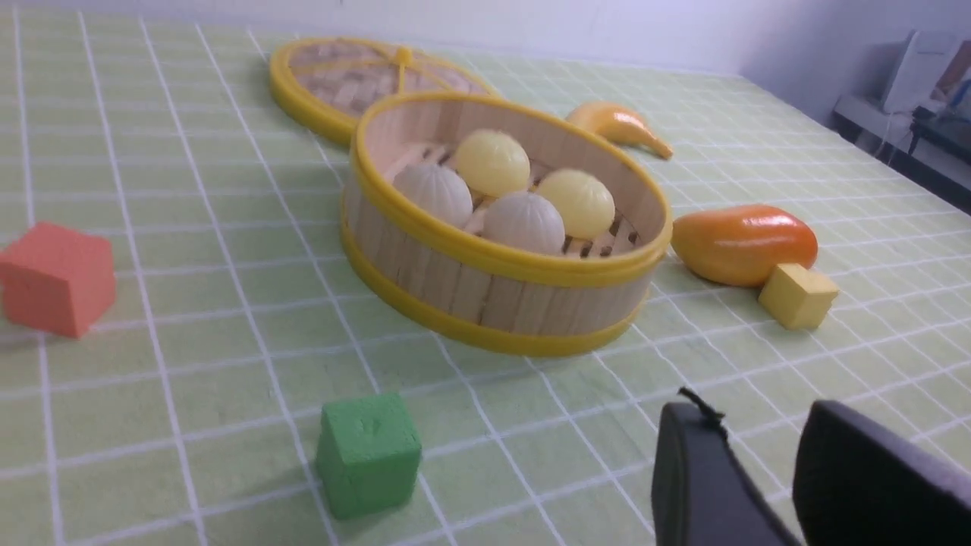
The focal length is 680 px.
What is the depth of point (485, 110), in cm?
53.3
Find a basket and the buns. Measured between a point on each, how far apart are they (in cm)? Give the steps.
Basket: at (486, 288), depth ≈ 37.8 cm
Buns: at (523, 220), depth ≈ 41.0 cm
Gap across the image ≈ 4.6 cm
Depth gap = 41.0 - 37.8 = 3.2 cm
Straight-line distance = √(gap across the image² + depth gap²) = √(4.6² + 3.2²) = 5.6 cm
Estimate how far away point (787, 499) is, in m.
0.115
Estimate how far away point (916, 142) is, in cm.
132.5
